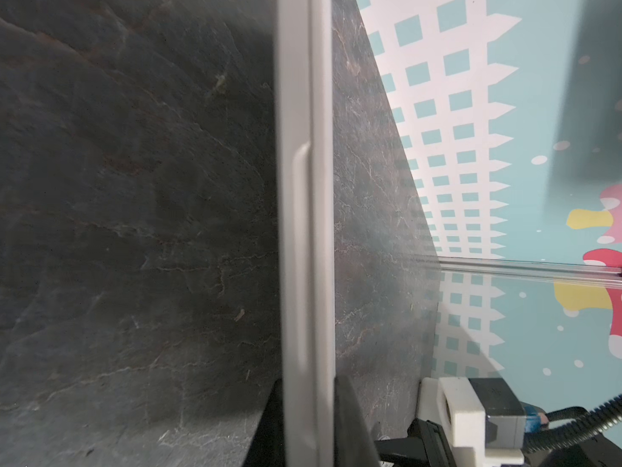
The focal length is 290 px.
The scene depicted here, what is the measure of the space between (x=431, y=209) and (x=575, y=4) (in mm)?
422

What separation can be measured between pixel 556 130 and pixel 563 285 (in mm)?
485

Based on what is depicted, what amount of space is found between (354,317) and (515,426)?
170mm

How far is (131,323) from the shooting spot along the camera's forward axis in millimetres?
127

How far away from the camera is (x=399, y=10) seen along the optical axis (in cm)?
35.2

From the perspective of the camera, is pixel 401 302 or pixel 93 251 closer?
pixel 93 251

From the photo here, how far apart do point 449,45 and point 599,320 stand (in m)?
0.71

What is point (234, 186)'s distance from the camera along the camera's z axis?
0.17 metres

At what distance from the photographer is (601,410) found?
0.19m

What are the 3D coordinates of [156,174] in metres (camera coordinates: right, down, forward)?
(-0.073, -0.026, 0.135)

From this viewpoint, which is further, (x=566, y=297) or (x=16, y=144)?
(x=566, y=297)

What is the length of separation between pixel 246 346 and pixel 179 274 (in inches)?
2.66

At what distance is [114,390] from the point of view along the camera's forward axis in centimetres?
12.2

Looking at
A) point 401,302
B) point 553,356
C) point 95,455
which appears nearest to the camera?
point 95,455

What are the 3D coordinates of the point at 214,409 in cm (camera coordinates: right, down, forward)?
(-5.6, 9.5, 16.5)

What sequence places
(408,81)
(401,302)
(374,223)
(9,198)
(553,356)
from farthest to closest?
(553,356) → (401,302) → (408,81) → (374,223) → (9,198)

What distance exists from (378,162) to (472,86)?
17.7 cm

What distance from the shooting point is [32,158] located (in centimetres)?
9.9

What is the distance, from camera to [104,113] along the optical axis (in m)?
0.12

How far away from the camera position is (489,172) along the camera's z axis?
0.54 m

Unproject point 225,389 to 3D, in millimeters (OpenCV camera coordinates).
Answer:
(-51, 88, 172)

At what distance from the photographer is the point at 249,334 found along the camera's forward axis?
0.614ft

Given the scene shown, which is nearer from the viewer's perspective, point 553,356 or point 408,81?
point 408,81
